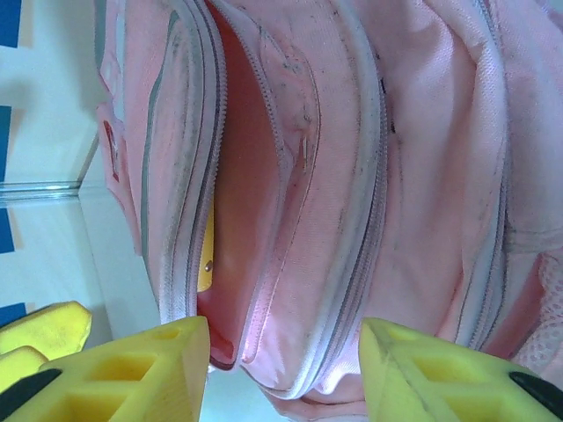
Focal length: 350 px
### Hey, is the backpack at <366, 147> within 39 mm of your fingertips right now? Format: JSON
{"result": false}

